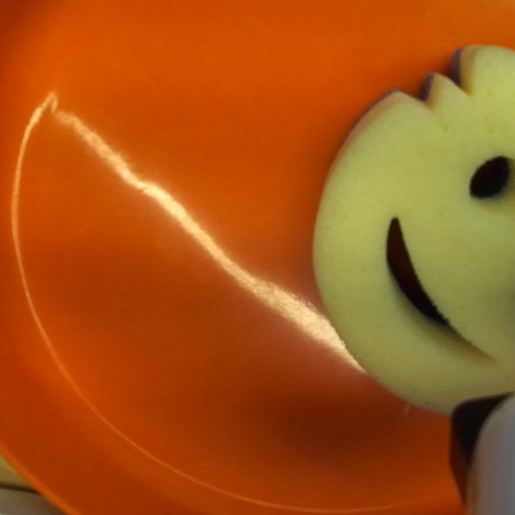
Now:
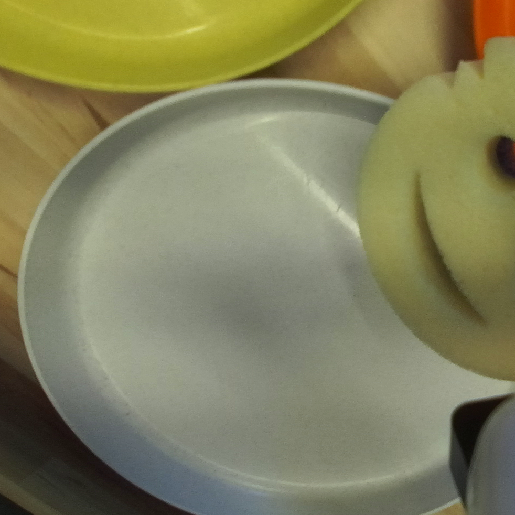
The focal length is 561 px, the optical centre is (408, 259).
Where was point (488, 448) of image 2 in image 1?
on the gripper
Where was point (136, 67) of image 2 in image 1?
out of view
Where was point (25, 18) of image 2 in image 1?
out of view
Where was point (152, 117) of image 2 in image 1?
out of view
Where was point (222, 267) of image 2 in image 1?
out of view
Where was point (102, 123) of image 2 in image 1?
out of view
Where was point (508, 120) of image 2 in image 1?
moved
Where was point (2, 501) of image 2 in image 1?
out of view
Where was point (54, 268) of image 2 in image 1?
out of view
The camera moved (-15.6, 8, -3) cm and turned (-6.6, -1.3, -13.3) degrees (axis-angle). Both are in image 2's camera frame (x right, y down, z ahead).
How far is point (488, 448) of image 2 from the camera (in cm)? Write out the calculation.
Same point in image 1: it moves with the camera, so can't triangulate
Estimated depth ≈ 7.5 cm
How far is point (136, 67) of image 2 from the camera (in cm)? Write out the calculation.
Same point in image 1: out of view, so can't triangulate
Estimated depth ≈ 21.6 cm
